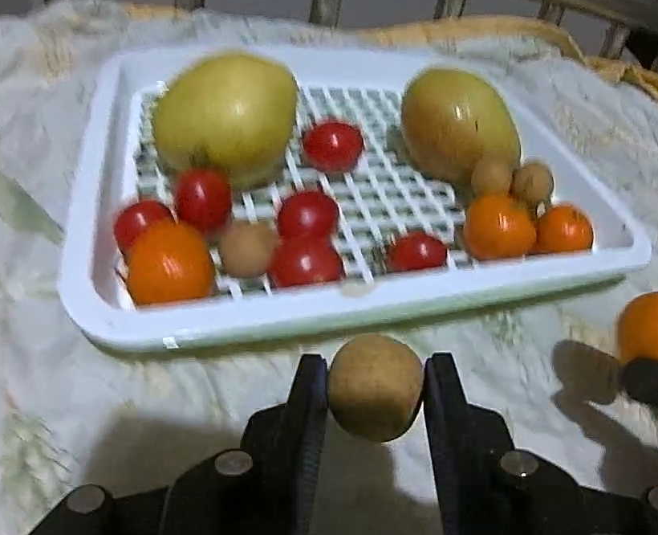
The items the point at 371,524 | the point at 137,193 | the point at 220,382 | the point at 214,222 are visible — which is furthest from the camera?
the point at 137,193

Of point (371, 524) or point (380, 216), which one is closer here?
point (371, 524)

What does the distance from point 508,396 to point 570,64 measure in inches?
16.96

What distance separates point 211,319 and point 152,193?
0.111m

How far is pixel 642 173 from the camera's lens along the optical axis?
0.385 m

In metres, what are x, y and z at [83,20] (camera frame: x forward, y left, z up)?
(0.354, 0.220, 0.210)

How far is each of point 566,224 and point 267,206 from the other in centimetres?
16.2

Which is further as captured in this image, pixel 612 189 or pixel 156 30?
pixel 156 30

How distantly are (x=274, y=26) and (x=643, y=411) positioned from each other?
0.412m

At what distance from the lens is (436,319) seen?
23.1cm

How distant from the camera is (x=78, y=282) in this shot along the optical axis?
17.5 cm

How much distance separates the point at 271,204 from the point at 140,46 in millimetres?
204

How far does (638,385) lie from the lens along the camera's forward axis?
0.512 ft

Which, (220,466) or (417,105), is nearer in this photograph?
(220,466)

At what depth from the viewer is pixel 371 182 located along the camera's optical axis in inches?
11.47

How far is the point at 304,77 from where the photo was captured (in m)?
0.364

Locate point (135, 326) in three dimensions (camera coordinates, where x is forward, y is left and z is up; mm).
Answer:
(166, 69, -21)

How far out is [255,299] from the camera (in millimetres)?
182

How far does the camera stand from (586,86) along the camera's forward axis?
0.454 meters

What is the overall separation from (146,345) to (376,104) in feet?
0.892

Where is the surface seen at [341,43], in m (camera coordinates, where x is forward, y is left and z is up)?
(0.421, -0.009, 0.204)

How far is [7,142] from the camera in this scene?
26.5 centimetres

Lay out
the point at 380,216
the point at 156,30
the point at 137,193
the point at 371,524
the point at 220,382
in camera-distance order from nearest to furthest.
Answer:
1. the point at 371,524
2. the point at 220,382
3. the point at 137,193
4. the point at 380,216
5. the point at 156,30
